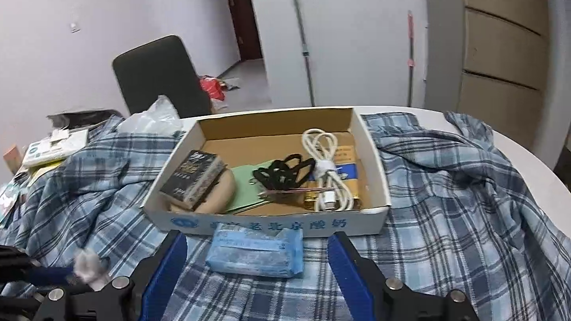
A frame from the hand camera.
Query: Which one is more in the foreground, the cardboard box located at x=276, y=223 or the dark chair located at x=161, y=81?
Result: The cardboard box.
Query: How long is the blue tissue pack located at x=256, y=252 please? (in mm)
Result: 78 mm.
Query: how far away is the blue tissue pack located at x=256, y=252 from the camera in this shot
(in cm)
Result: 18.5 cm.
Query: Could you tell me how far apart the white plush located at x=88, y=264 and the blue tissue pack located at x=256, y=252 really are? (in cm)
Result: 14.0 cm.
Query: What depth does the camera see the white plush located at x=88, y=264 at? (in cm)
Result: 15.2 cm.
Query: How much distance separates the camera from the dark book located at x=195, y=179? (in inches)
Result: 9.5 in.
